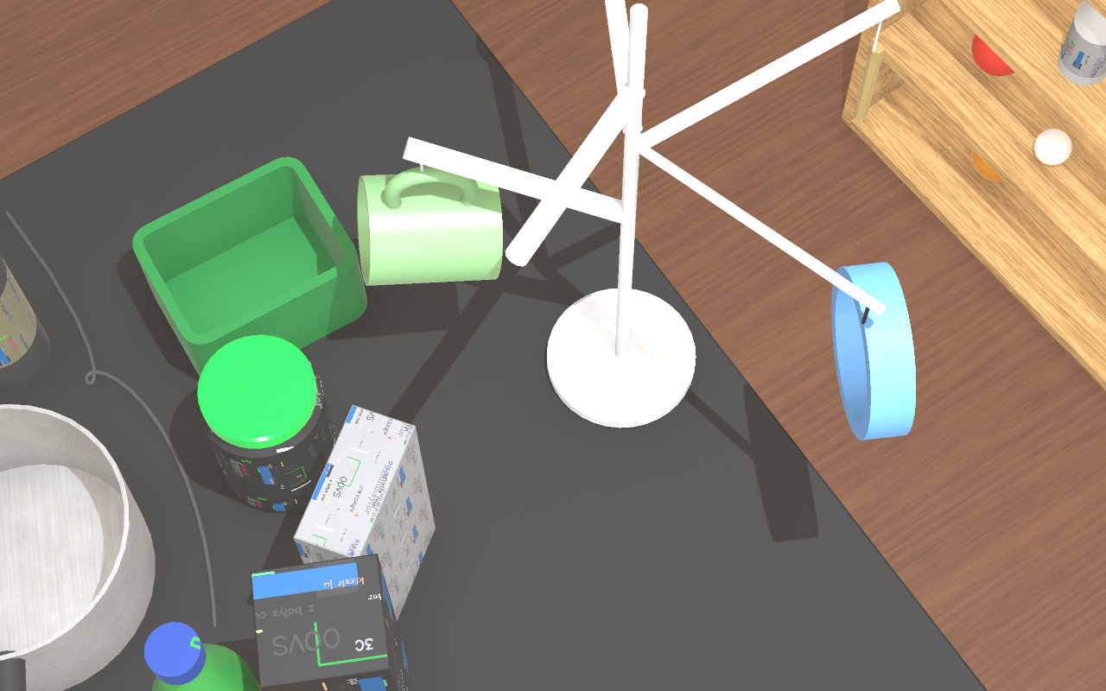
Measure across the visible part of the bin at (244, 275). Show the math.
Physical span ≈ 13.3 cm
Opposite edges: (165, 316), (341, 226)
Span in pixels = √((341 − 165)² + (316 − 226)²) = 198 px
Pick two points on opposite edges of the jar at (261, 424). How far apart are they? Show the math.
Physical span ≈ 7.7 cm
Opposite edges: (210, 442), (327, 403)
Span in pixels = √((327 − 210)² + (442 − 403)²) = 123 px
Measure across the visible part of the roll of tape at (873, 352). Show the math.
Physical span ≈ 9.3 cm
Opposite edges: (863, 265), (883, 437)
Span in pixels = √((883 − 863)² + (437 − 265)²) = 173 px
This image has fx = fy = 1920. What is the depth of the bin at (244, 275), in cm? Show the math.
Depth = focal length × physical span / span in pixels = 1920 × 13.3 / 198 = 129.0 cm
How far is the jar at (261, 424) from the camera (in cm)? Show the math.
Depth = focal length × physical span / span in pixels = 1920 × 7.7 / 123 = 120.2 cm
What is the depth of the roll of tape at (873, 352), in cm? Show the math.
Depth = focal length × physical span / span in pixels = 1920 × 9.3 / 173 = 103.2 cm
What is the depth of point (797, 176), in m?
2.480
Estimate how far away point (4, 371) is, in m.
1.306
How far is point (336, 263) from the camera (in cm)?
136.5
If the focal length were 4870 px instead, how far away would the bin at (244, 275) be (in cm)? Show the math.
Depth = focal length × physical span / span in pixels = 4870 × 13.3 / 198 = 327.1 cm
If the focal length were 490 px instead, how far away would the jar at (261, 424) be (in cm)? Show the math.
Depth = focal length × physical span / span in pixels = 490 × 7.7 / 123 = 30.7 cm
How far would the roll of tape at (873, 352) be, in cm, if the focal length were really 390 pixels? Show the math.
Depth = focal length × physical span / span in pixels = 390 × 9.3 / 173 = 21.0 cm
